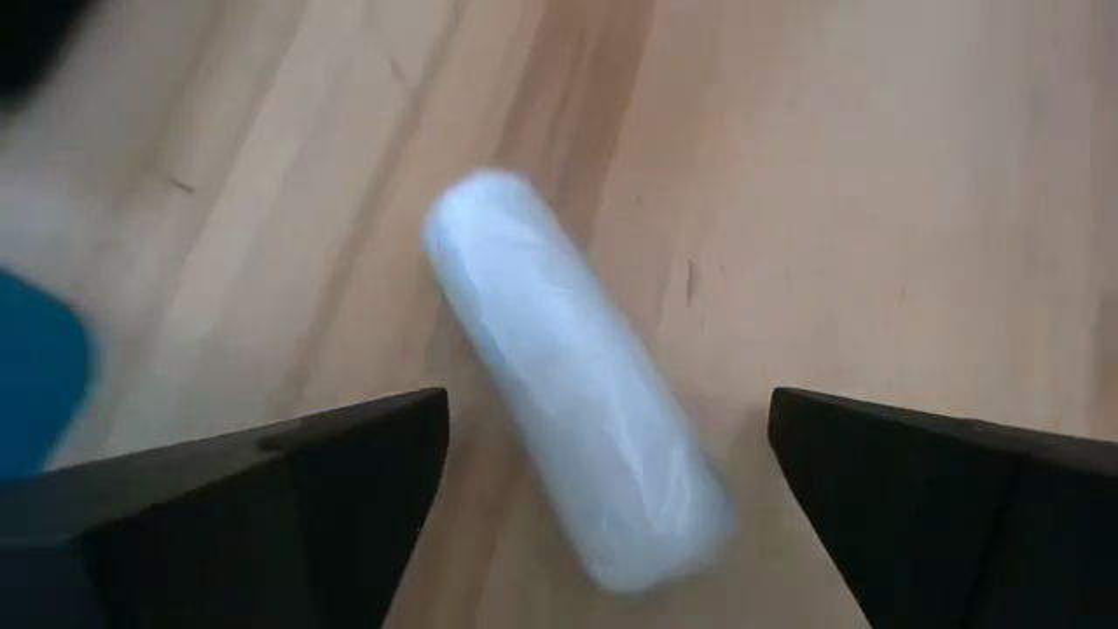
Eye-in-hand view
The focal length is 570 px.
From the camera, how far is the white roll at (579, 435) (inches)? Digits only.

3.7

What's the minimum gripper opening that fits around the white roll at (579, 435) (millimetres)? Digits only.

25

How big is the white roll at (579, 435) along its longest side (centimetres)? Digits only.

7.9

